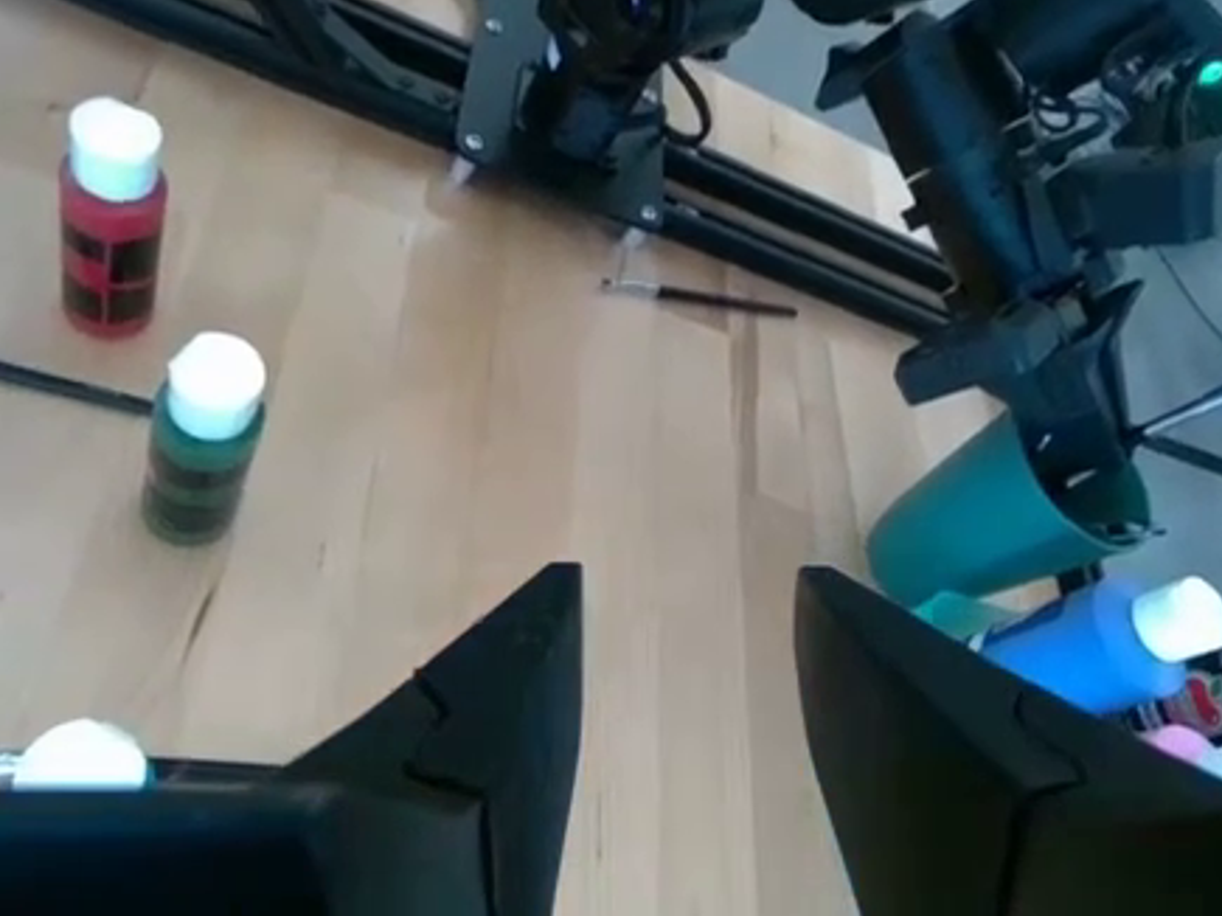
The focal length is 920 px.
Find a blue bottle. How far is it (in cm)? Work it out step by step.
Position in the image: (1108, 642)
Edges: (1088, 587), (1136, 704)
Span in the image = sqrt((1136 - 1088)^2 + (704 - 587)^2) = 126 px
Physical span ≈ 4.6 cm
Distance = focal length * physical span / span in the image = 920 * 4.6 / 126 = 33.6 cm
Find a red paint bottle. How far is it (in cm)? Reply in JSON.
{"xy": [116, 186], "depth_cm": 30.4}
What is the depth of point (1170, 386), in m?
2.61
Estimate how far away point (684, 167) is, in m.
0.57
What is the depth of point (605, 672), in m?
0.40
